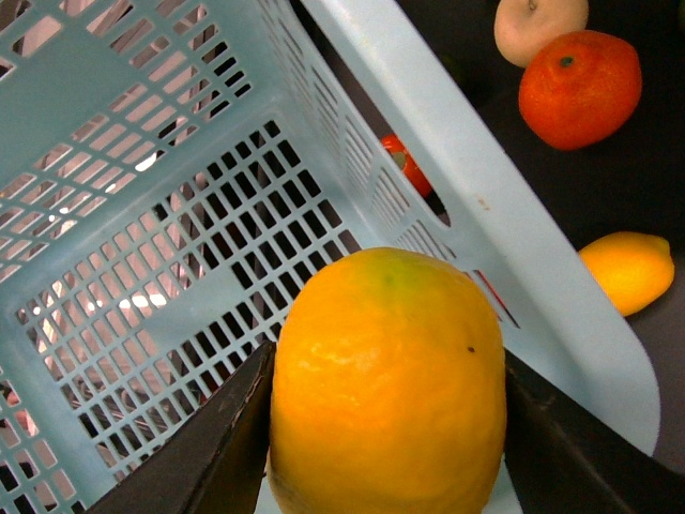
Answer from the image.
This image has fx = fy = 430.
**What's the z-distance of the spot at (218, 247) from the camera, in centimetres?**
33.7 centimetres

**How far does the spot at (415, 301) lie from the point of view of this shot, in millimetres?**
76 millimetres

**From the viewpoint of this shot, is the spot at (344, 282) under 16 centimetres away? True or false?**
true

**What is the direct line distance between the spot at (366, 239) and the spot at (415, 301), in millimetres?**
241 millimetres

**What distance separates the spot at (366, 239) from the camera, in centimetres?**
31.6 centimetres

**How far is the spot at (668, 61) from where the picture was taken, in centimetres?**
37.0 centimetres

